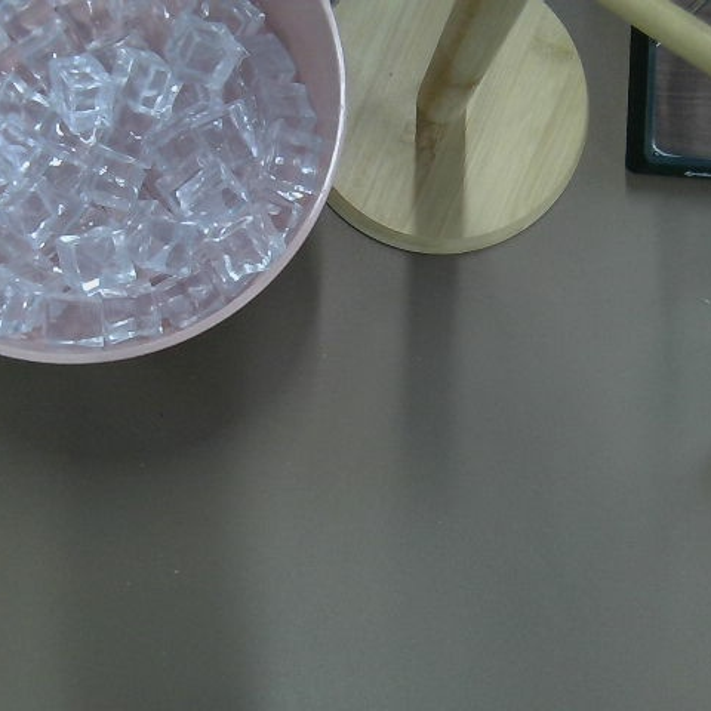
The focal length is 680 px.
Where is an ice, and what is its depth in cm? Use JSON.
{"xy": [80, 85], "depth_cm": 29.7}
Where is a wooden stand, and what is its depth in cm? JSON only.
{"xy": [465, 132], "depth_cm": 34.5}
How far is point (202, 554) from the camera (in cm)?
33.5
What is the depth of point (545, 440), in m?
0.34
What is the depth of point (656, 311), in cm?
35.0
